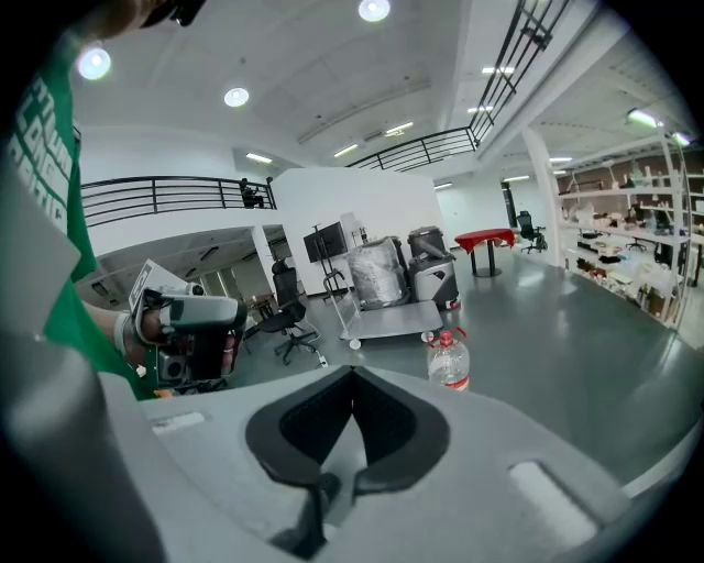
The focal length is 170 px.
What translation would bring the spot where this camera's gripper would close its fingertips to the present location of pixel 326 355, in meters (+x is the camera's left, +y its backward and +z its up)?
(0.298, -1.723, -0.789)

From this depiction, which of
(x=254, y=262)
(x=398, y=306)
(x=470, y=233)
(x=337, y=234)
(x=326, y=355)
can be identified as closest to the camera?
(x=326, y=355)

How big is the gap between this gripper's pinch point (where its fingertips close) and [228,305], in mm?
109

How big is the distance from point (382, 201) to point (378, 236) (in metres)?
0.753

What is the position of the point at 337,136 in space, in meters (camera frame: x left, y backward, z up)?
(0.657, -5.786, 6.249)

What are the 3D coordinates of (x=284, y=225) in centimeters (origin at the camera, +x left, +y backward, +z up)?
(189.9, -433.6, 159.0)

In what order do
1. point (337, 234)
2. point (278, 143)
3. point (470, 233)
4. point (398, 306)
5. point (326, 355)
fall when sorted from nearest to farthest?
point (326, 355)
point (398, 306)
point (470, 233)
point (337, 234)
point (278, 143)

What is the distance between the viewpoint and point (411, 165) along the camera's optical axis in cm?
417.0

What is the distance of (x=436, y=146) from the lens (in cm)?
374.1

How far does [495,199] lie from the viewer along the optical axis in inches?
169.38

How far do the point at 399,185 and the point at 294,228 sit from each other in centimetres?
284.1

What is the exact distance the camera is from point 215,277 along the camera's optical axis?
252.25 inches

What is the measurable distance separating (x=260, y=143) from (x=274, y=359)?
6.331m

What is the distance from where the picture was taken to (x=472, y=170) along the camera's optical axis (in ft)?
11.954

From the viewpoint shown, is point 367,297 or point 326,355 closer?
point 326,355

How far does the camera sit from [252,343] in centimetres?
274.2

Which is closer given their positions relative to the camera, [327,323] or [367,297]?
[367,297]

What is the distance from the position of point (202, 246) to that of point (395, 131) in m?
8.373

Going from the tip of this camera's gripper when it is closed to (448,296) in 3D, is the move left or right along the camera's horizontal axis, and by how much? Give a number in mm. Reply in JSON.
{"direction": "right", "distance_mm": 1180}

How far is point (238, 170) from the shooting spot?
14.349ft

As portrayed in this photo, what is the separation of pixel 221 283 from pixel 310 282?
5245mm

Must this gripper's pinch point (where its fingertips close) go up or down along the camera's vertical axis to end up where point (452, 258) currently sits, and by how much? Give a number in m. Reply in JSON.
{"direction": "up", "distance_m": 0.346}

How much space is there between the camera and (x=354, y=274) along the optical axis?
7.657 feet

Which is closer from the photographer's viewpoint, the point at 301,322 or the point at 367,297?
the point at 367,297

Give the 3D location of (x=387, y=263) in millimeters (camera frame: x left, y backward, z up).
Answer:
(-466, -2176, 260)

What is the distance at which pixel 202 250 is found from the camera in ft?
12.129

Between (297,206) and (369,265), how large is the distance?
3021 mm
